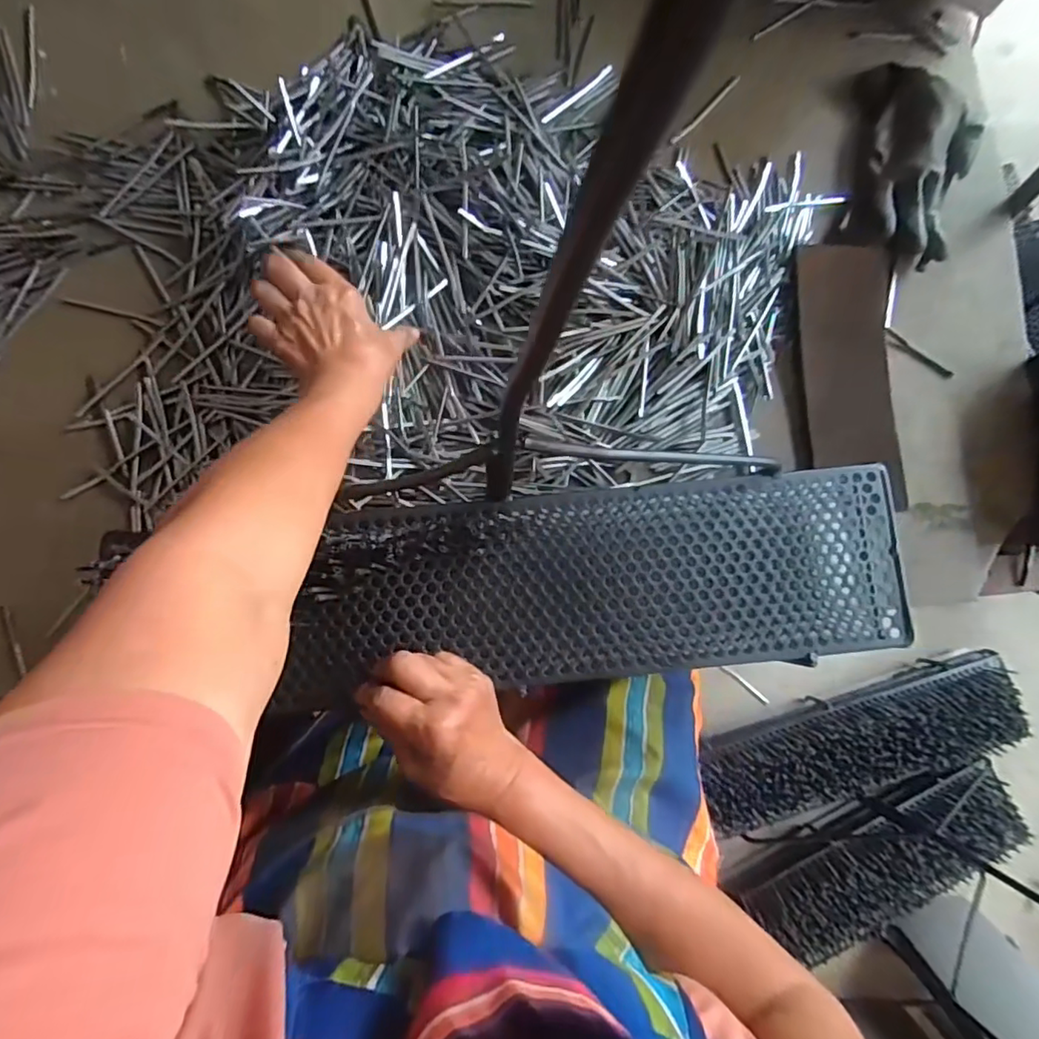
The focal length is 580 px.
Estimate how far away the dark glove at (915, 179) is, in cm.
56.1
